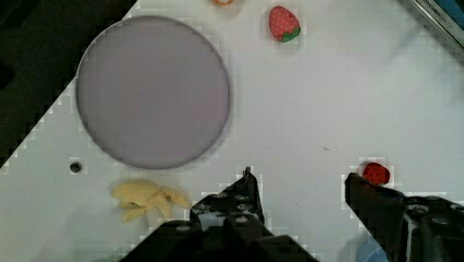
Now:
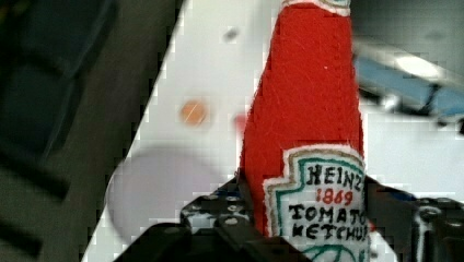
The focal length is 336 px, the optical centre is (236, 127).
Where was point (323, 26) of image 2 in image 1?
out of view
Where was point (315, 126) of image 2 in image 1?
out of view
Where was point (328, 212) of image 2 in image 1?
out of view
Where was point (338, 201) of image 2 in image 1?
out of view
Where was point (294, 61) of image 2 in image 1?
out of view
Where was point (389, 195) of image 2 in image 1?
on the gripper
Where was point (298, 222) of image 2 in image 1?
out of view
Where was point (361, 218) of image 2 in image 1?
moved
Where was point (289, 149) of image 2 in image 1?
out of view
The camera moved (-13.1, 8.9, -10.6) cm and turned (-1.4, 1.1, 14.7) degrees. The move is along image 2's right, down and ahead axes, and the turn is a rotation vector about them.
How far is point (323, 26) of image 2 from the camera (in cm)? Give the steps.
Match in image 1: out of view, so can't triangulate
Depth: about 14.5 cm
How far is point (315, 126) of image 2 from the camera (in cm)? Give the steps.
Match in image 1: out of view, so can't triangulate
Depth: about 13.8 cm
